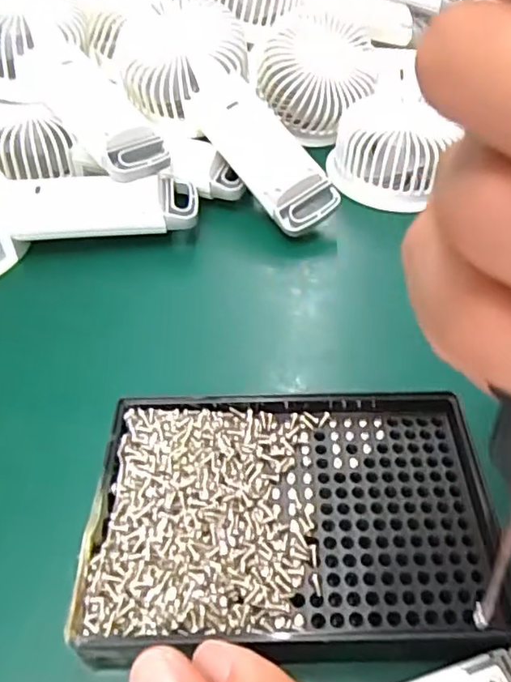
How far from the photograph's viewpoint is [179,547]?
200 mm

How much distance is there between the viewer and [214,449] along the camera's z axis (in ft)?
0.737

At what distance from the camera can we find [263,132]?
333mm

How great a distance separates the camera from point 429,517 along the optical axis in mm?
211

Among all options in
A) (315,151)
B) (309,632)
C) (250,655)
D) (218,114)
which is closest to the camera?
(250,655)

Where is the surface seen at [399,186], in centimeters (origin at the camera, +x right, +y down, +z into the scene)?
(8.7, -9.4, 34.3)

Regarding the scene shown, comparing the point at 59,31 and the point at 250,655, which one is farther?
the point at 59,31

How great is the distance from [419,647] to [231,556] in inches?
2.55

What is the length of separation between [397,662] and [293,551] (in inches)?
1.75

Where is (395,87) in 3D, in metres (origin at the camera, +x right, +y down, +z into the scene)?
(0.095, -0.172, 0.379)

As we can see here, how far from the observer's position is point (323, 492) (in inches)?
8.56

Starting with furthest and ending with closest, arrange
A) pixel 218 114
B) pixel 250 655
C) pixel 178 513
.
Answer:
pixel 218 114 > pixel 178 513 > pixel 250 655

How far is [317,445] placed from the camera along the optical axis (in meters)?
0.230

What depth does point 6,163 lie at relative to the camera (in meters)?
0.338

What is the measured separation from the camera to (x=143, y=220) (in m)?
0.314

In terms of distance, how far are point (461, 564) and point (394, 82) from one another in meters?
0.310

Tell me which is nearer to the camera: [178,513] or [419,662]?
[419,662]

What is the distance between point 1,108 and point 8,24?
0.160 ft

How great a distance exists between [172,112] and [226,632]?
28.7 cm

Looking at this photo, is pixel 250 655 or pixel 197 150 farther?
pixel 197 150

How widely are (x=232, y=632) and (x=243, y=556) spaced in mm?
23

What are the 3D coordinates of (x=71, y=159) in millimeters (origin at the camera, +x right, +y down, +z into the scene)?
(-112, -111, 349)

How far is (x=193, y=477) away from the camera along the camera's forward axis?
0.704 feet
